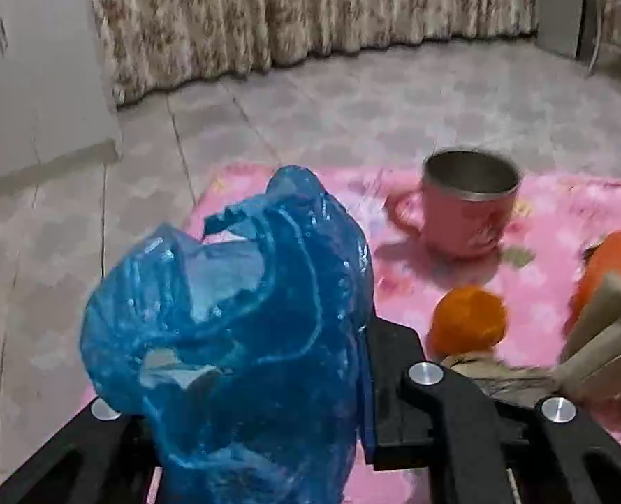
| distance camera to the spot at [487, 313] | 25.0 centimetres |
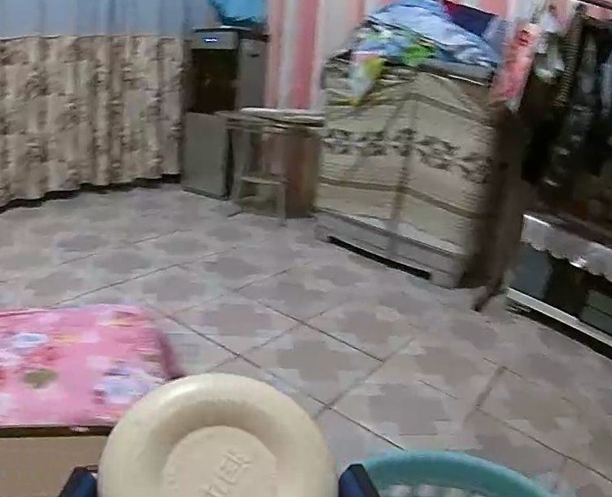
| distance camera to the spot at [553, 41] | 160.0 centimetres |
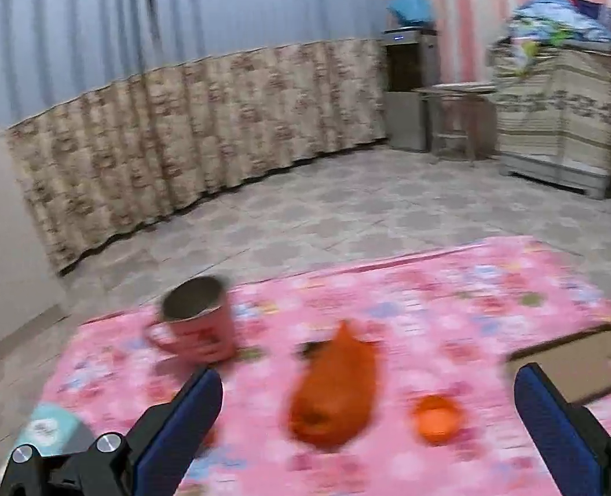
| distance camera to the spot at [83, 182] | 183.8 centimetres |
